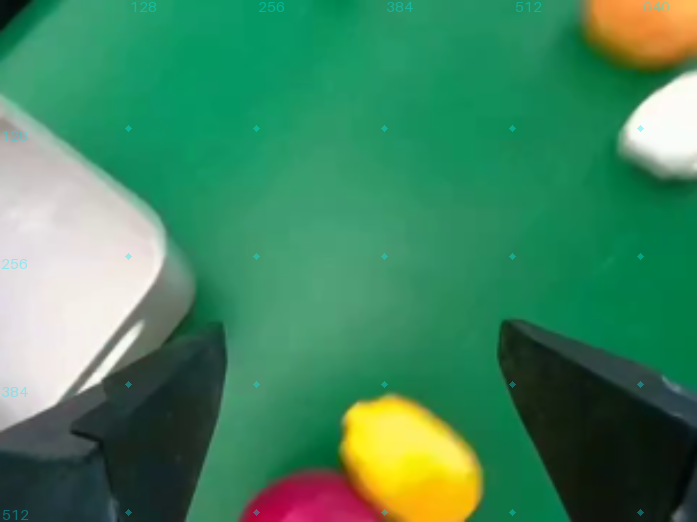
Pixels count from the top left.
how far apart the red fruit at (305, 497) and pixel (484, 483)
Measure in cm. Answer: Around 10.3 cm
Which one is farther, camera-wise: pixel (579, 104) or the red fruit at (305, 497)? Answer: Pixel (579, 104)
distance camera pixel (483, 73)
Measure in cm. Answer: Around 31.1 cm
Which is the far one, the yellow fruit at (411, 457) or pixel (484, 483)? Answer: Pixel (484, 483)
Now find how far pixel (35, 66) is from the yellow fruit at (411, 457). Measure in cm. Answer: Around 33.5 cm
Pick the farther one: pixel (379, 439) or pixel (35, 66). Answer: Pixel (35, 66)
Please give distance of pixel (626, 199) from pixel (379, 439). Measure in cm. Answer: Around 20.8 cm
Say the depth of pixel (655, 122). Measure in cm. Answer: Around 27.4 cm
